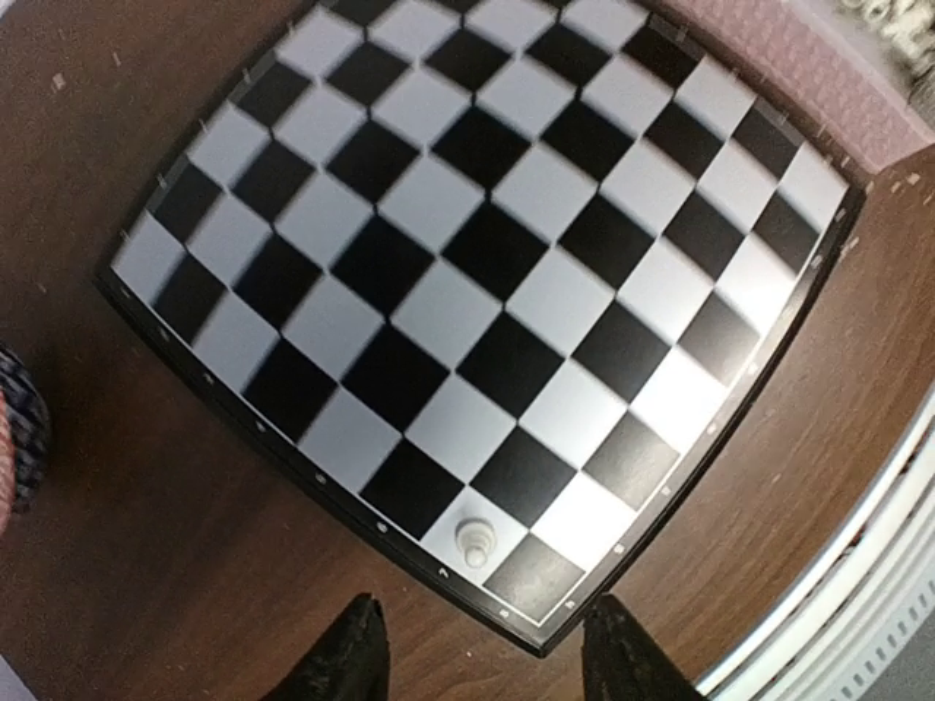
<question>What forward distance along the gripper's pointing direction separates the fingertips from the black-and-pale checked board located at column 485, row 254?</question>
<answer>roughly 12.5 cm</answer>
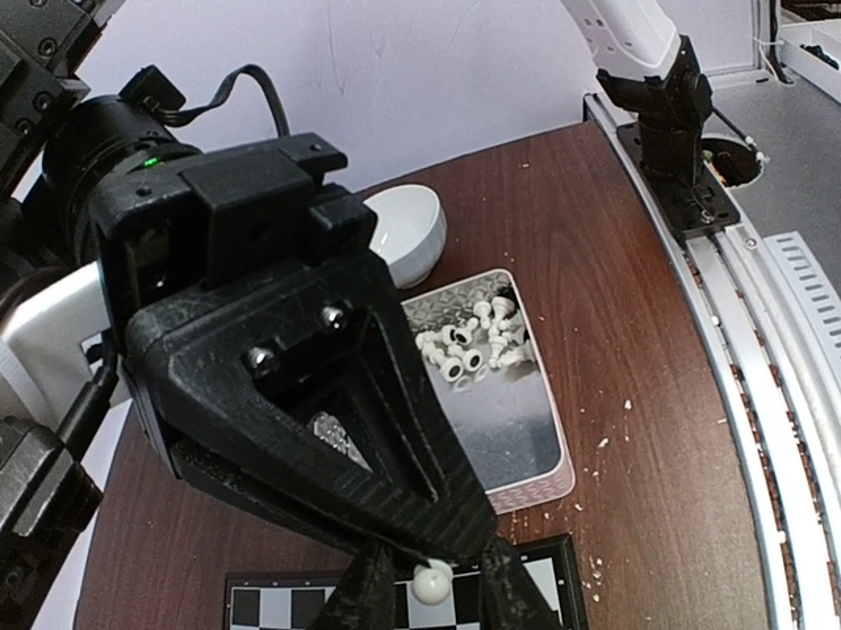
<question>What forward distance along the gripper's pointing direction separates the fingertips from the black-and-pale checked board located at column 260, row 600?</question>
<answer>roughly 10.5 cm</answer>
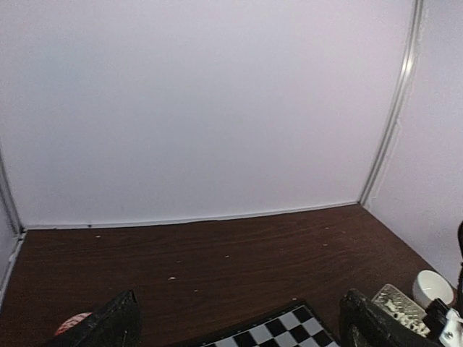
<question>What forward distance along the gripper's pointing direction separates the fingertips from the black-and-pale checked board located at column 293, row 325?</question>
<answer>roughly 17.3 cm</answer>
